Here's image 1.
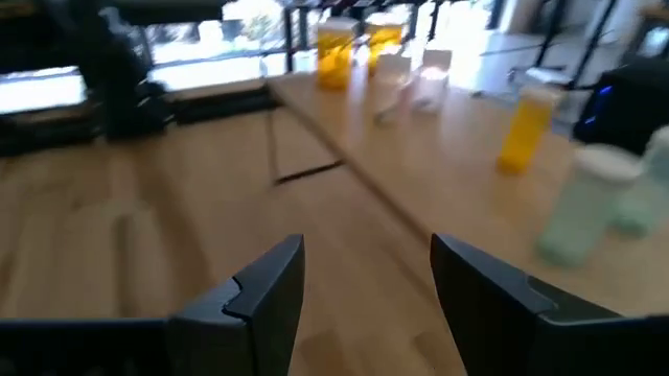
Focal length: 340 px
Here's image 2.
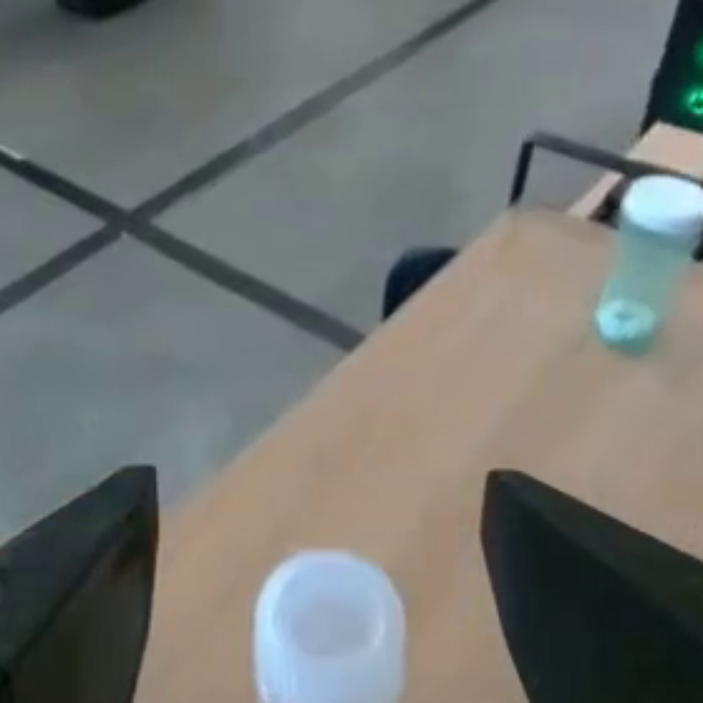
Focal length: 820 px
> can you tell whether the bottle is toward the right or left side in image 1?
right
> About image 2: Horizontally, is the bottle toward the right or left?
right
